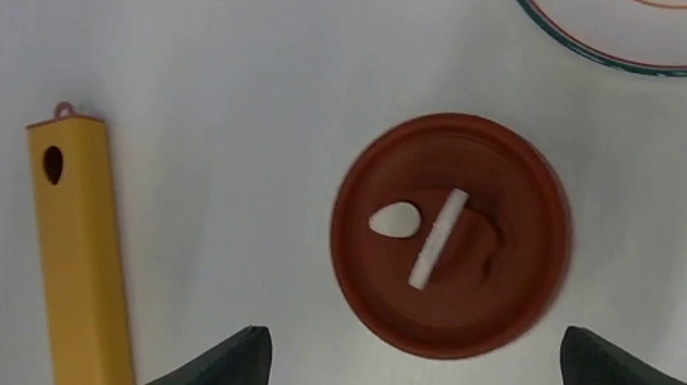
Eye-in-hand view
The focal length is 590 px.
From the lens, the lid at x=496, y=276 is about 25.9 centimeters away.
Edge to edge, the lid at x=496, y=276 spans 11.2 centimeters.
